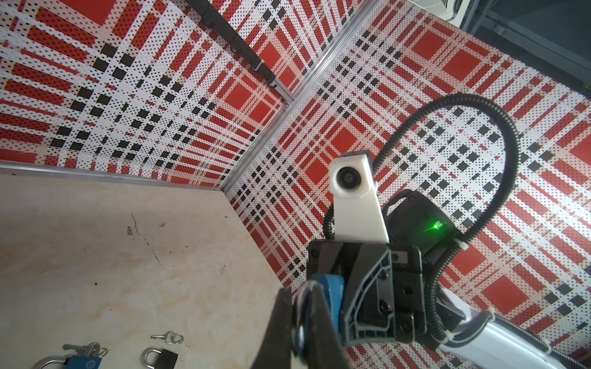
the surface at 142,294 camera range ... 40 centimetres
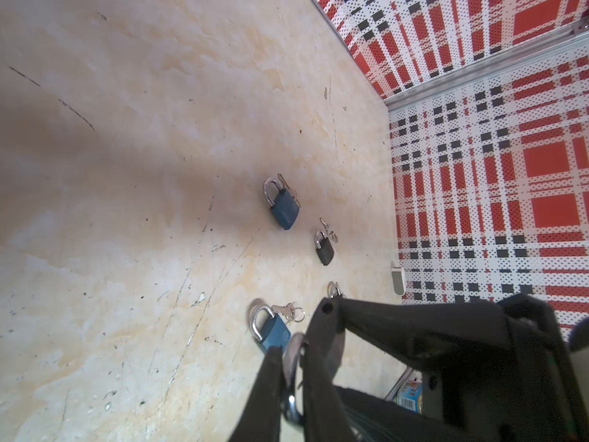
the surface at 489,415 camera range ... 11 centimetres
